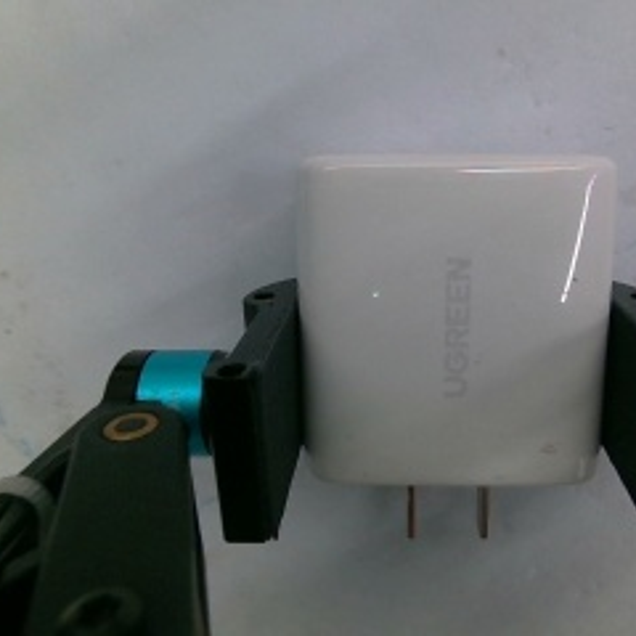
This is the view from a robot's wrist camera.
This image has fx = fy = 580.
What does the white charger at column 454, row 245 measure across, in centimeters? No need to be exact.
4 centimeters.

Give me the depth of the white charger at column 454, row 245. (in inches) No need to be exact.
3 inches.

